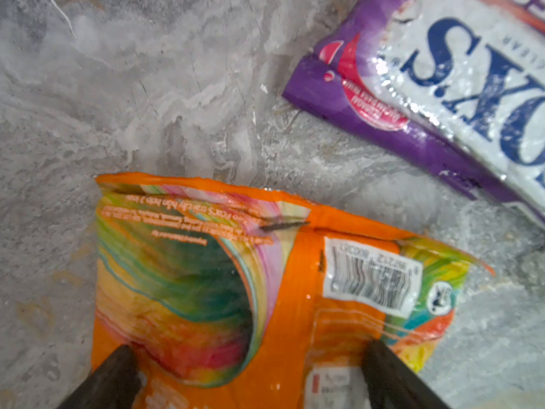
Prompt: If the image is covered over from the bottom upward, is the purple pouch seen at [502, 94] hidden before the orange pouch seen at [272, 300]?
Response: no

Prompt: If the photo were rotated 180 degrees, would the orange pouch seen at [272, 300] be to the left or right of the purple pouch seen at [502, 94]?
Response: right

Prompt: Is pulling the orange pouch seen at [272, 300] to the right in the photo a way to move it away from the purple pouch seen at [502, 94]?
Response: no

